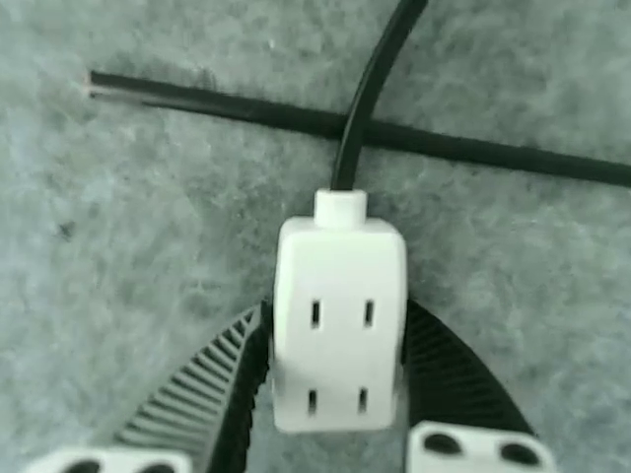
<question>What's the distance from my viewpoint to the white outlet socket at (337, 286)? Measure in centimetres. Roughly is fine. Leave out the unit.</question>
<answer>9</answer>
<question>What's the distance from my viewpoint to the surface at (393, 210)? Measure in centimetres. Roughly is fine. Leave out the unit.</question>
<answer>11</answer>
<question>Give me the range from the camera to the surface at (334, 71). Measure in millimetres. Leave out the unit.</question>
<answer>100</answer>
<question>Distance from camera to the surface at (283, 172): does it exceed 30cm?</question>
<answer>no</answer>
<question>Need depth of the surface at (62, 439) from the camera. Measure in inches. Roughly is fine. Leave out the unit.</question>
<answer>5</answer>
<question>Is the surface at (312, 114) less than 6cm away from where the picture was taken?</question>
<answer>no</answer>
